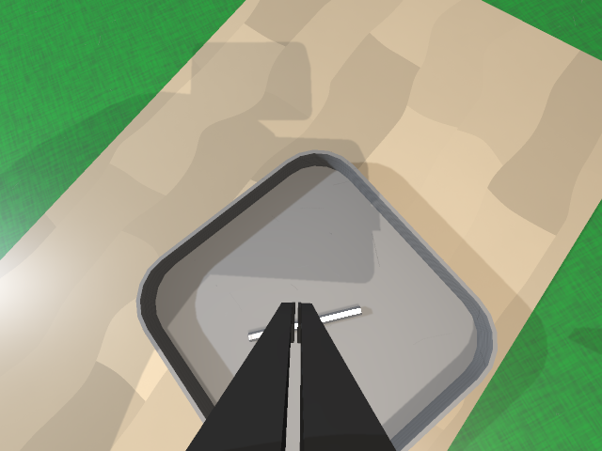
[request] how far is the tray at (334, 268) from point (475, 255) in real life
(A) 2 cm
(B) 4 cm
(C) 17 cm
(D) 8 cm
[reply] D
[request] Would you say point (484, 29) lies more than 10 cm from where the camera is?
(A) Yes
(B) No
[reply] A
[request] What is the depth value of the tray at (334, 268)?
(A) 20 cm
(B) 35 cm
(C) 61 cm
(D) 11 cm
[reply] A
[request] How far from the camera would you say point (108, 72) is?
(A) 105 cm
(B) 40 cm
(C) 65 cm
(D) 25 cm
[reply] D
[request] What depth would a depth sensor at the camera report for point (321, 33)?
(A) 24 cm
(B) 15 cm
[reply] A
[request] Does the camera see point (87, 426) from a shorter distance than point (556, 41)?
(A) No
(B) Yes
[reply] B
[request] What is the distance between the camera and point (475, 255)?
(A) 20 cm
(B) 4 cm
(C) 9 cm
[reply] A
